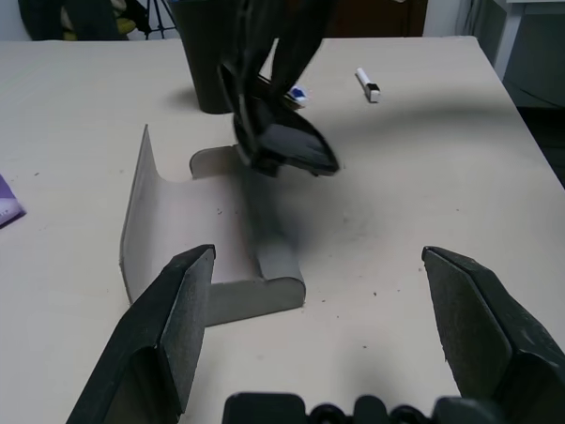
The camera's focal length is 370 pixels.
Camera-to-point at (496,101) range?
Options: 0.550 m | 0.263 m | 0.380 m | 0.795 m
0.380 m

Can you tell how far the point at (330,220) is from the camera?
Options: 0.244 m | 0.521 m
0.244 m

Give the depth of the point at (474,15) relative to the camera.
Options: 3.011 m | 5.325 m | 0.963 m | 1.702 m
1.702 m

